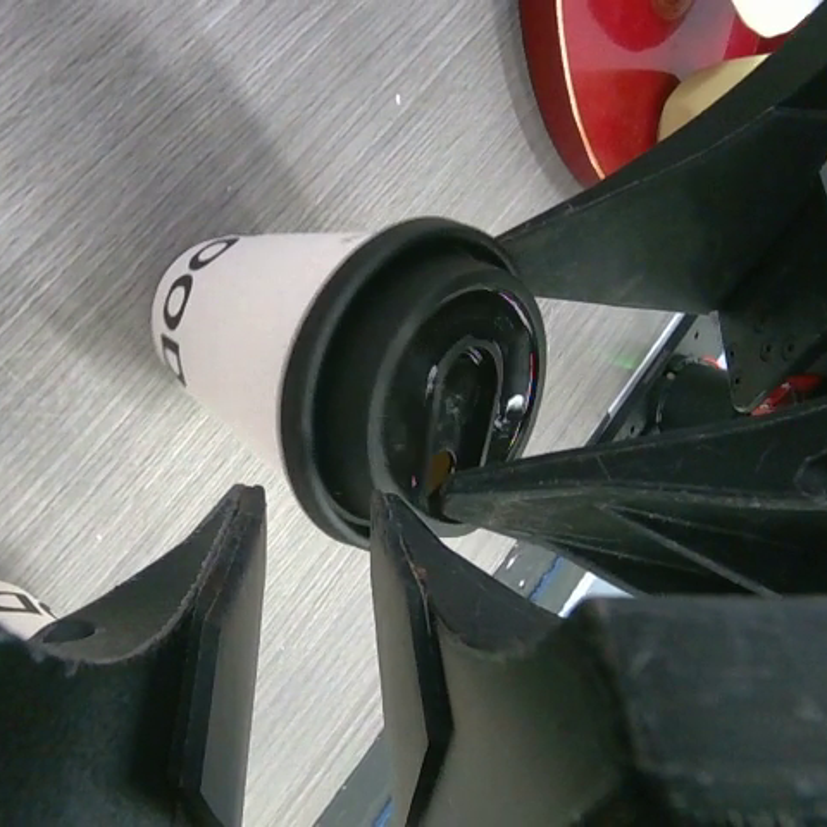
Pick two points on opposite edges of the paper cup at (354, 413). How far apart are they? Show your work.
True size ≈ 7.9 cm
Edge pixels: (339, 235), (366, 544)
Apparent size = √((366 - 339)² + (544 - 235)²) = 310 px
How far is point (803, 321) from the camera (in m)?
0.164
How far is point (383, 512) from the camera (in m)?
0.125
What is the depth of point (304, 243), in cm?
18.6
